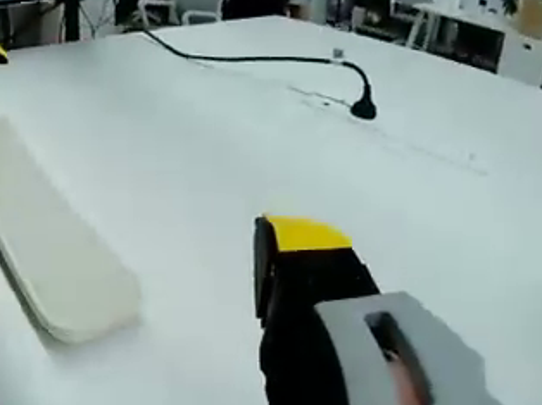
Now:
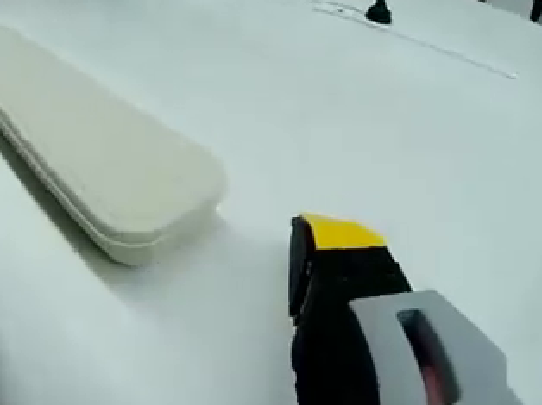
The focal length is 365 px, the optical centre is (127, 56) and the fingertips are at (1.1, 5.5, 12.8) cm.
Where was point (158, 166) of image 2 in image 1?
[86, 280]
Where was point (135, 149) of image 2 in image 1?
[73, 262]
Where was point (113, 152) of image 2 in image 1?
[56, 263]
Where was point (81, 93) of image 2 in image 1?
[44, 207]
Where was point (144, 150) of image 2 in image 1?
[78, 265]
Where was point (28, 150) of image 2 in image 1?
out of view
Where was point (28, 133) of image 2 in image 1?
[0, 230]
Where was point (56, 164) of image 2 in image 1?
[16, 265]
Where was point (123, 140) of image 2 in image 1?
[66, 254]
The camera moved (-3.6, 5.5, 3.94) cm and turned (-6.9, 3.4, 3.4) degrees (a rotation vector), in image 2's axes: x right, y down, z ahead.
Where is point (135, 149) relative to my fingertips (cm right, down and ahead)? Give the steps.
Same point in image 1: (73, 262)
Lens distortion: too large to triangulate
Depth ≈ 14.2 cm
Right of the camera = (x − centre x) × depth ÷ focal length = (135 − 127) × 14.2 ÷ 365 = 0.3 cm
Down from the camera = (y − centre y) × depth ÷ focal length = (149 − 56) × 14.2 ÷ 365 = 3.6 cm
Offset = (right, down, depth) − fingertips = (0.3, 3.6, 14.2) − (1.1, 5.5, 12.8) = (-0.8, -1.9, 1.4) cm
Between the fingers? no
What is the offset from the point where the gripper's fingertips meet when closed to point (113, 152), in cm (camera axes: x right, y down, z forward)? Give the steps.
Same point in image 1: (56, 263)
Lens distortion: too large to triangulate
Depth ≈ 14.0 cm
Right of the camera = (x − centre x) × depth ÷ focal length = (113 − 127) × 14.0 ÷ 365 = -0.5 cm
Down from the camera = (y − centre y) × depth ÷ focal length = (152 − 56) × 14.0 ÷ 365 = 3.7 cm
Offset = (right, down, depth) − fingertips = (-0.5, 3.7, 14.0) − (1.1, 5.5, 12.8) = (-1.6, -1.8, 1.2) cm
Between the fingers? maybe
